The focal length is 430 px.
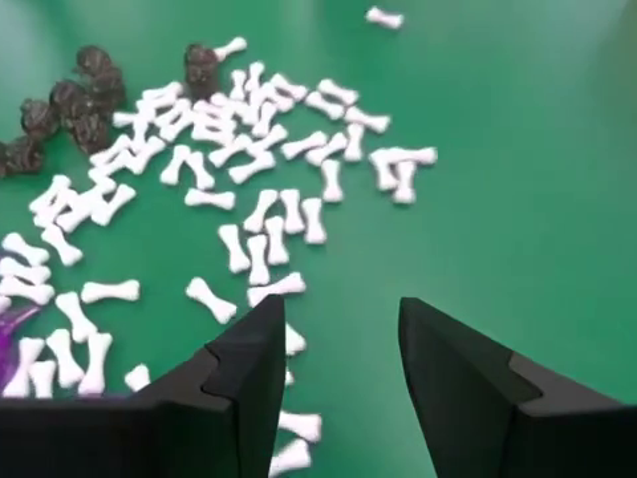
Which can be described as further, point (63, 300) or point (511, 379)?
point (63, 300)

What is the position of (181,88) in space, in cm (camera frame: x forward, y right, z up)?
(26.3, -8.5, 9.3)

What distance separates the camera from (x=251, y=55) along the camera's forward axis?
11.27 inches

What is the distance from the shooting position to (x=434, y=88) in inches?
10.46

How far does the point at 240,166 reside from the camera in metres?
0.227

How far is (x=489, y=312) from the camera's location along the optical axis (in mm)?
185

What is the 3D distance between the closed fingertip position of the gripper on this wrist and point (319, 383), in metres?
0.071

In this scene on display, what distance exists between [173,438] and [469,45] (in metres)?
0.311

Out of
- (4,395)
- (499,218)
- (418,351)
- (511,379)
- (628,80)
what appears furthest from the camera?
(628,80)

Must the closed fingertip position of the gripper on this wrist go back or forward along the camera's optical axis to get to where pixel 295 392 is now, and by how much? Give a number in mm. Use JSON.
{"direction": "forward", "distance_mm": 58}

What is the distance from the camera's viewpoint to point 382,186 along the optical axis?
0.221 meters

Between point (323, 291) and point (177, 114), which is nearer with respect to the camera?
point (323, 291)

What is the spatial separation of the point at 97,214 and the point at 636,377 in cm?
24.7

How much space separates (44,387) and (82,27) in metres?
0.266

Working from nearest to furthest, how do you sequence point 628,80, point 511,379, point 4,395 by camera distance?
point 511,379 → point 4,395 → point 628,80

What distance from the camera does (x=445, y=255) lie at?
20.0 cm

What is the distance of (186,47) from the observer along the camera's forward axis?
271mm

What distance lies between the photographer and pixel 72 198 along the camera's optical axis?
217mm

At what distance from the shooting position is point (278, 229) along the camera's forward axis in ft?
0.676

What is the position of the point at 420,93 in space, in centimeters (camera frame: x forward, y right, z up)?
(26.3, 6.1, 8.8)

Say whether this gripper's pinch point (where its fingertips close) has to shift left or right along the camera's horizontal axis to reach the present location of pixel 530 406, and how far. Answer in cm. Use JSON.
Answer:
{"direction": "right", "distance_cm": 2.1}

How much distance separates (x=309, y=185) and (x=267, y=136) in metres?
0.041

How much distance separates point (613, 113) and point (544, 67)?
5.1 cm

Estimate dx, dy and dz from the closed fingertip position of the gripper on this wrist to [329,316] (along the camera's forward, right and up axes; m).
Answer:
(0.075, -0.002, -0.014)

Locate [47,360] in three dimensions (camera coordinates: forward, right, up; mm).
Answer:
(174, -113, -50)

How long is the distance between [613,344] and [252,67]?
0.244 metres

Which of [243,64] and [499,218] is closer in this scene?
[499,218]
